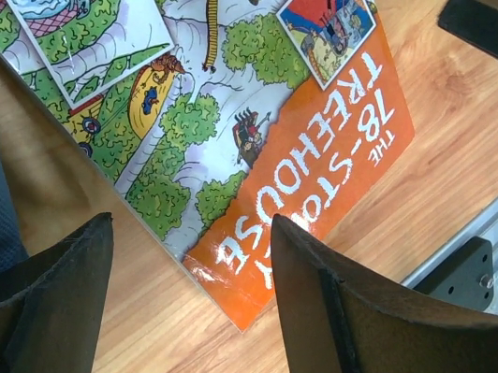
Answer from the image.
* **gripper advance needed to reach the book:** 3.1 cm.
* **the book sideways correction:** Right: 0.7 cm.
